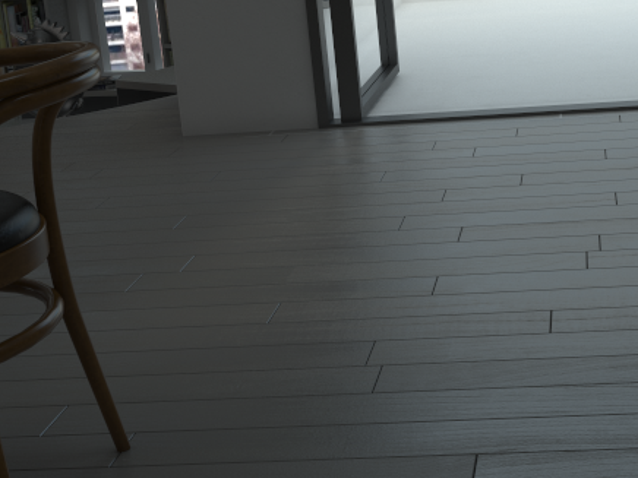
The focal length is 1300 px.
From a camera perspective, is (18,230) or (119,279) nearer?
(18,230)

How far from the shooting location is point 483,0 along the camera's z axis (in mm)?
8290

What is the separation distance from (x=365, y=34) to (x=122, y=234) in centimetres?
852

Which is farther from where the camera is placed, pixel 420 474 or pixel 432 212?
pixel 432 212

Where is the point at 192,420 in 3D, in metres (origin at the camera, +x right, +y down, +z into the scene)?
(-0.23, 0.33, 2.45)

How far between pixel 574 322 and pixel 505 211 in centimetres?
89

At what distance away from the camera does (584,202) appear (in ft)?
11.5

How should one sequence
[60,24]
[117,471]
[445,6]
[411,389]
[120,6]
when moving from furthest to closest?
[120,6], [60,24], [445,6], [411,389], [117,471]

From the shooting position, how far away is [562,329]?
2.64m

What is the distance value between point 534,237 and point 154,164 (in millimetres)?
1718

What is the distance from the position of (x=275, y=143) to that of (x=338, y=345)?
204 cm

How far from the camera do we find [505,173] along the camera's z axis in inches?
154

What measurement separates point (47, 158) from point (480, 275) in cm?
119

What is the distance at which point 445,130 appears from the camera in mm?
4587

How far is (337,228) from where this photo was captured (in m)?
3.54

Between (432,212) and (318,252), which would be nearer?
(318,252)

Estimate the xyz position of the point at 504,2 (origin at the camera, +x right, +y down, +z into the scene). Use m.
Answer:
(1.17, -1.50, 8.11)

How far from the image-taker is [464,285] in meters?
2.97

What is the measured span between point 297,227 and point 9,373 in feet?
3.40

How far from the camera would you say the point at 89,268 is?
3443mm

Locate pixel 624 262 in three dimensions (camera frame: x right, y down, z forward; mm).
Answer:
(712, 58, 3000)

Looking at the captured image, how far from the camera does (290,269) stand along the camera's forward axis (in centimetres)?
324

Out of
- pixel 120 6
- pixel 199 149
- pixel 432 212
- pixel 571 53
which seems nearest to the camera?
pixel 432 212
